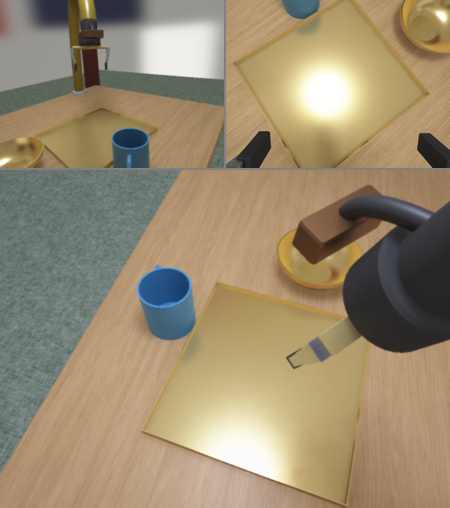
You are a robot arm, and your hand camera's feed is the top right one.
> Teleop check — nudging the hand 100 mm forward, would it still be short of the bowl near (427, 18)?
Yes
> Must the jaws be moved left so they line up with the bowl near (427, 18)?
No
